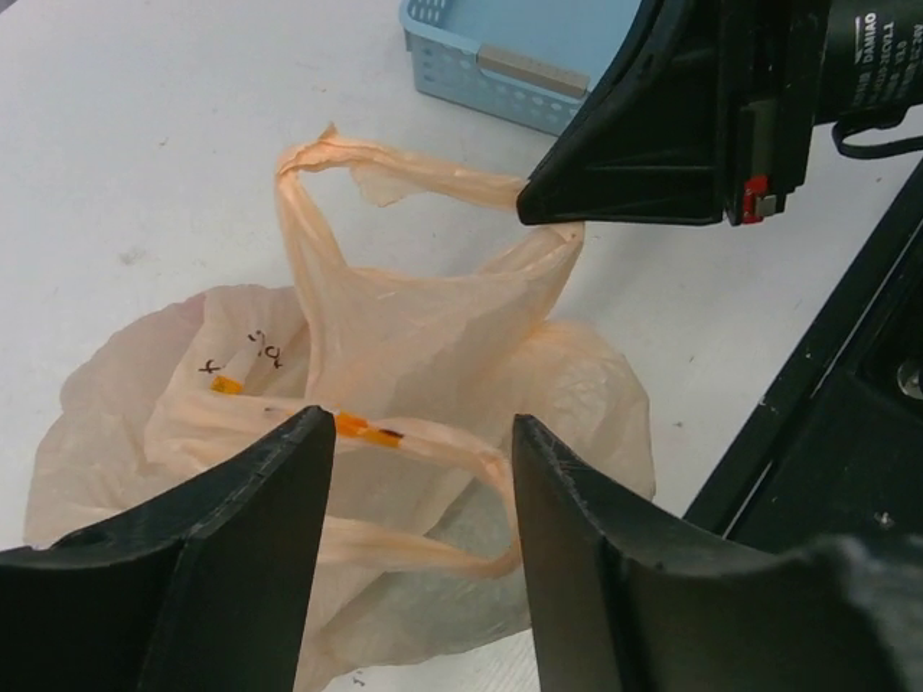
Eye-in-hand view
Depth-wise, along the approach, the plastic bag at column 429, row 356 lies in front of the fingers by 7.9 cm.
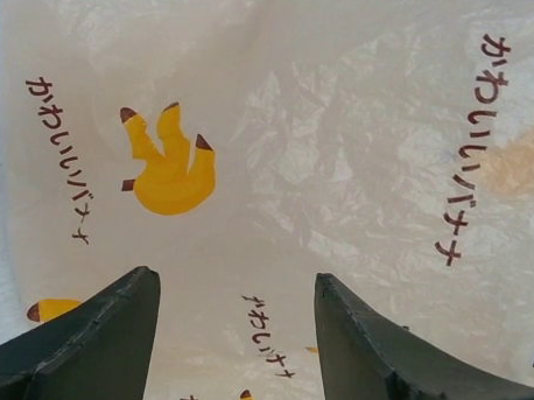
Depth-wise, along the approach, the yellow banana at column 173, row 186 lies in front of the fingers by 6.1 cm.
